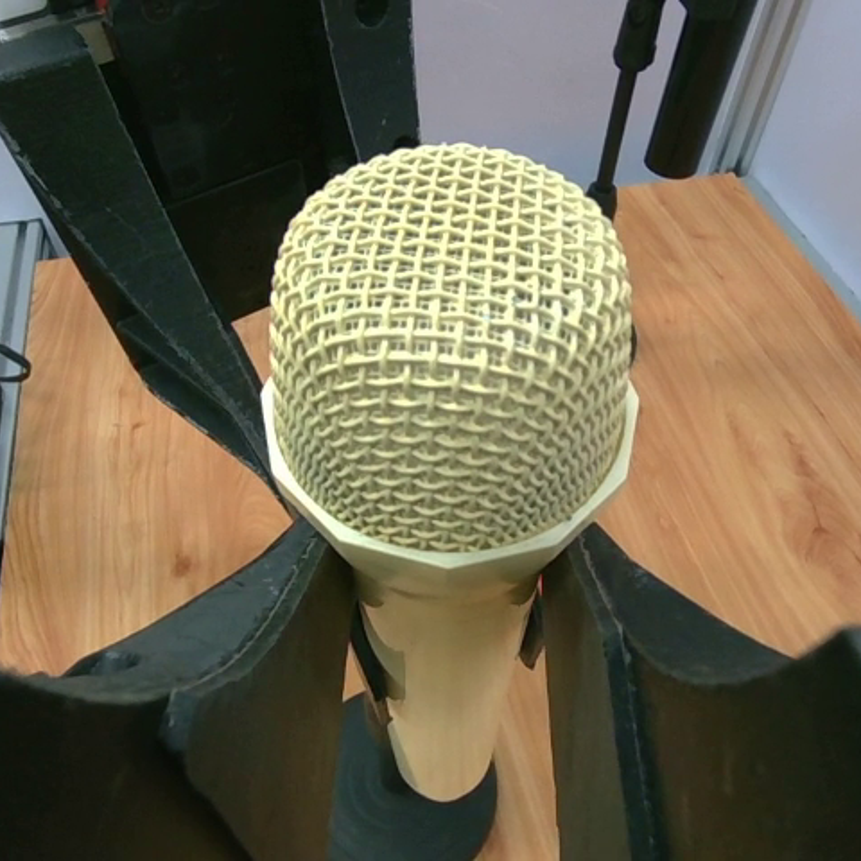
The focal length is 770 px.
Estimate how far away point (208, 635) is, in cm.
8.2
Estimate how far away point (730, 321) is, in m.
0.673
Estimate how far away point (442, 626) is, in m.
0.120
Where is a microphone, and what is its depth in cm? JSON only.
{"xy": [451, 402], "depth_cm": 8.3}
